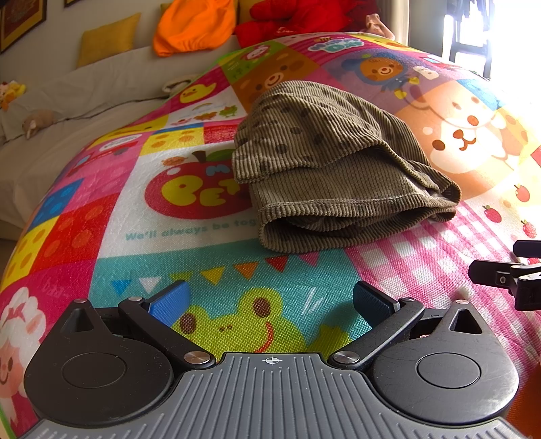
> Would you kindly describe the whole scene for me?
A folded brown ribbed cloth lies on a brightly coloured surface printed with cartoon faces and patterns. Dark gripper parts reach in along the bottom and right edges. Behind, there is a pale sofa-like seat, with orange and red soft items near the top of the view.
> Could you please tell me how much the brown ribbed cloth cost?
I'm sorry, but the photo can't tell me its price.
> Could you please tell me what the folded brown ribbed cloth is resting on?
A colourful cartoon-patterned mat
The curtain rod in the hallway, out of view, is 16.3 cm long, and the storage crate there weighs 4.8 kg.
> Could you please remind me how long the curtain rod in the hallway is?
16.3 cm
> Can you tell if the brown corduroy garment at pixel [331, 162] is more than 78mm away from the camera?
Yes.
